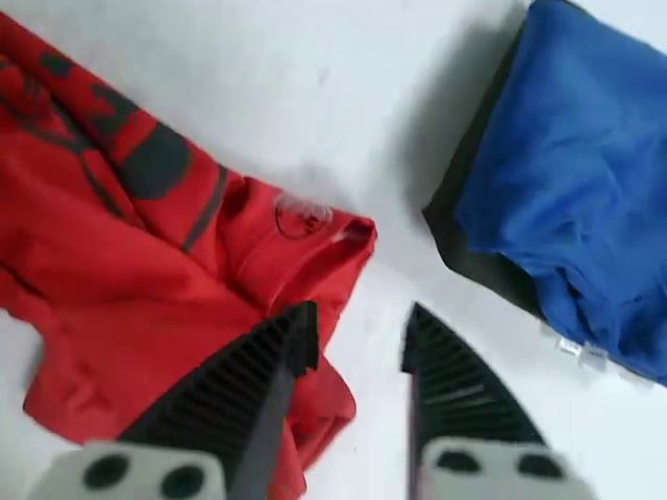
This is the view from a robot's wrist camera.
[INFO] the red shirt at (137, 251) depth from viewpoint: 19.1 cm
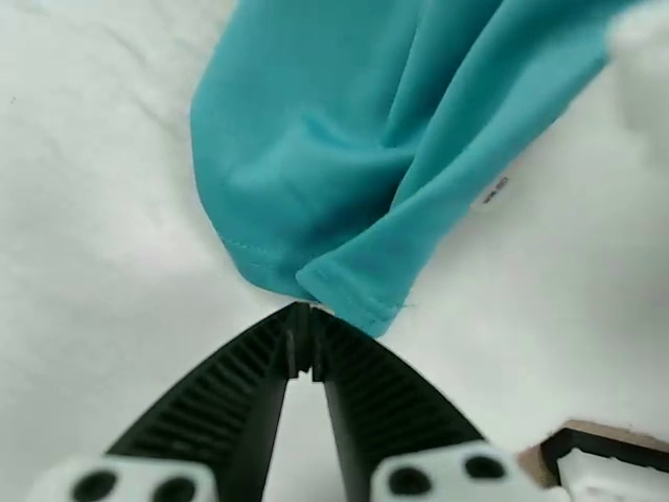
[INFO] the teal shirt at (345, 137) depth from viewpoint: 16.6 cm
